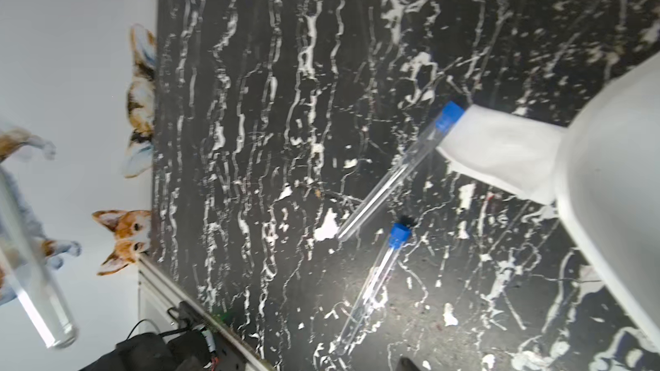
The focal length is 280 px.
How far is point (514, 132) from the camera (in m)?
0.204
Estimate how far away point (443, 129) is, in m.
0.231
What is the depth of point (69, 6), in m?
0.473
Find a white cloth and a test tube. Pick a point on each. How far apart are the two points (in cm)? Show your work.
White cloth: pixel (498, 147), depth ≈ 20.9 cm
Test tube: pixel (438, 128), depth ≈ 23.4 cm
Offset across the image ≈ 3.9 cm
Depth offset = 23.4 − 20.9 = 2.5 cm
Straight-line distance = √(offset across the image² + depth offset²) = √(3.9² + 2.5²) = 4.6 cm
